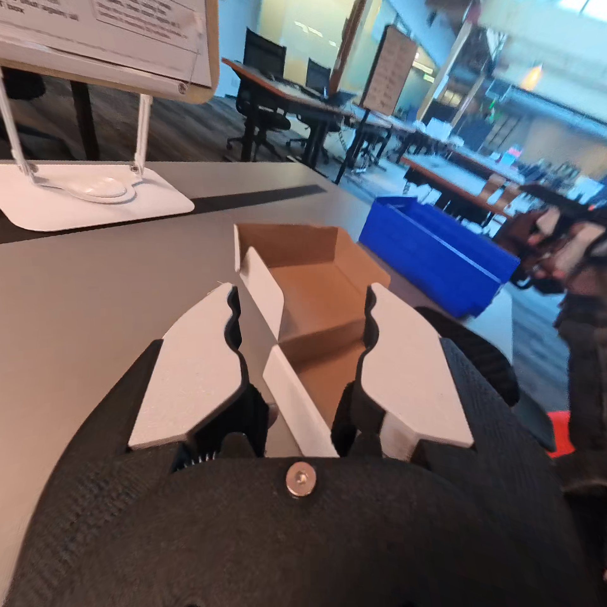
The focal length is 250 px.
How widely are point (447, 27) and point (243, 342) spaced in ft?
23.95

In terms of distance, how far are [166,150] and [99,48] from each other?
2519 millimetres

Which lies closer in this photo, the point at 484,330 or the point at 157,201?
the point at 157,201

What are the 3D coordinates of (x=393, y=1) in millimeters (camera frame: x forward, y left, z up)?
(4122, -1461, 4894)

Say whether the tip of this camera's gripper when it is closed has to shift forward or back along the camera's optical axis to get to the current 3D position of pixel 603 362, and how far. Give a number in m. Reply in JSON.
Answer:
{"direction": "forward", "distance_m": 0.156}

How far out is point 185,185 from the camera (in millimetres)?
493

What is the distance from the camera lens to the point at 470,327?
0.48 meters

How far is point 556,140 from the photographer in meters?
4.45

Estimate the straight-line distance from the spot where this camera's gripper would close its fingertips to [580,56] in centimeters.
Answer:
700.4

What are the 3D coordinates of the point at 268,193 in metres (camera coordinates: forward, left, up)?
(0.602, 0.083, 0.260)

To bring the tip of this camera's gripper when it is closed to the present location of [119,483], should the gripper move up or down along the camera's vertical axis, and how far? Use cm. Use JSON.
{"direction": "down", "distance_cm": 4.7}

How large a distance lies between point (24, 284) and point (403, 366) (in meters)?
0.35

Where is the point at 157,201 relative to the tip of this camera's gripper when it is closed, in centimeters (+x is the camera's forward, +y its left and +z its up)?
(27.3, 23.9, 15.7)

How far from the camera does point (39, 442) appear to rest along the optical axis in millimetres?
174

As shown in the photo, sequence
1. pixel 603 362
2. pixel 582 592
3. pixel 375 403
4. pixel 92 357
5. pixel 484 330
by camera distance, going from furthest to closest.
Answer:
1. pixel 484 330
2. pixel 603 362
3. pixel 92 357
4. pixel 375 403
5. pixel 582 592

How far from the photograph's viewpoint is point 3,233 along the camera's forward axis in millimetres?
279

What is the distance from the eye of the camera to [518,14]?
4.12 m

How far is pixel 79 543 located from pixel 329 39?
6.30 meters

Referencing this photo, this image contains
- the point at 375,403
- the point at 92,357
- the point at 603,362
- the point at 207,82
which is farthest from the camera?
the point at 207,82

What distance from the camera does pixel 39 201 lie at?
0.32 metres

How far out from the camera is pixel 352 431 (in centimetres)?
23.4

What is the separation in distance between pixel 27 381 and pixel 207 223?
306 mm

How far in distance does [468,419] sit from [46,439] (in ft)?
0.83

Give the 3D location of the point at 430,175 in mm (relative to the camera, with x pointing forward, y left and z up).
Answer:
(1591, -791, 799)

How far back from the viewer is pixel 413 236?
1.593ft

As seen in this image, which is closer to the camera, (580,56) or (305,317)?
(305,317)

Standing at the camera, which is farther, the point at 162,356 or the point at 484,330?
the point at 484,330
